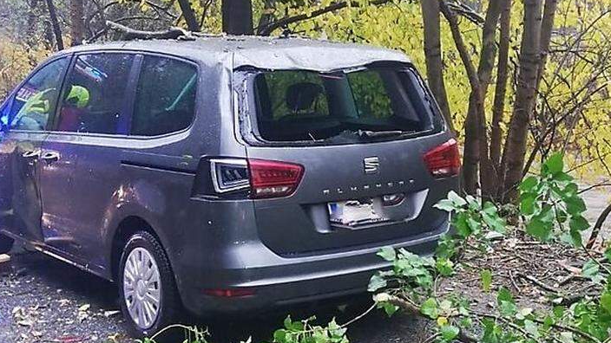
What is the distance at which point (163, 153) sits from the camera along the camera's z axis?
4.55 m

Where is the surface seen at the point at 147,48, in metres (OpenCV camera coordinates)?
(-0.96, -0.75, 5.05)

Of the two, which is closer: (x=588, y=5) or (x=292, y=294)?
(x=292, y=294)

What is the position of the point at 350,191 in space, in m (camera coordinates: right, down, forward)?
(0.23, 0.11, 4.49)

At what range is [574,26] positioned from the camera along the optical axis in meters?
10.9

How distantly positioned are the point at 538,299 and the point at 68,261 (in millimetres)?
2972

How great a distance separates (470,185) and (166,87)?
4.23 m

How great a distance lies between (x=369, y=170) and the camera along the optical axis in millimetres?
4553

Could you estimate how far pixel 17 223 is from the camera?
6006 millimetres

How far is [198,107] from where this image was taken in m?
4.45

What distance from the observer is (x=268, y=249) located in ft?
14.1

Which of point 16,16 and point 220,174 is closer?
point 220,174

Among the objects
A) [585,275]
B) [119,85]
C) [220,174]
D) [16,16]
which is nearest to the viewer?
[585,275]

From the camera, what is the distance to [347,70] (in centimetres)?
481

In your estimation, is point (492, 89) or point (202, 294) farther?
point (492, 89)

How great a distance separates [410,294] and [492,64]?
543 cm

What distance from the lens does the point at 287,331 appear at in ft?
10.1

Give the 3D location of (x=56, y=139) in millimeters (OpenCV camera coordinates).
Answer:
(-1652, -216, 5473)

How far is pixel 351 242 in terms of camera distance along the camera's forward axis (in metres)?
4.54

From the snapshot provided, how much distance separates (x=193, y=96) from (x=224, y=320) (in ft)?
4.46

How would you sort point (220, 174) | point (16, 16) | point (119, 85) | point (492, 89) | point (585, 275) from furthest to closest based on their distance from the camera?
point (16, 16) → point (492, 89) → point (119, 85) → point (220, 174) → point (585, 275)

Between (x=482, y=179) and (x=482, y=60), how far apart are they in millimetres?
1183

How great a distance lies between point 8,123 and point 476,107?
424cm
